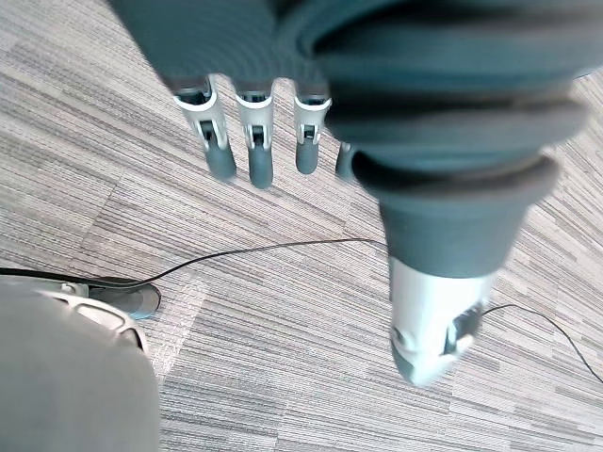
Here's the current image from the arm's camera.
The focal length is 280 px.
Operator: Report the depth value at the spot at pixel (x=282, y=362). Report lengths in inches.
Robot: 24.4 in
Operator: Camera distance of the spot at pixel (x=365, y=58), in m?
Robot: 0.048 m
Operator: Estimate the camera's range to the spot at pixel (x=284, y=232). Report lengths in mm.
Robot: 644 mm
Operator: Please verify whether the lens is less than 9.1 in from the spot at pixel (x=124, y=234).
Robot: No
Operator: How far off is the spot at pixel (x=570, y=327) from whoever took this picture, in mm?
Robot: 1054 mm
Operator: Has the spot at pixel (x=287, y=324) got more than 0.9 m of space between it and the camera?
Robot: No
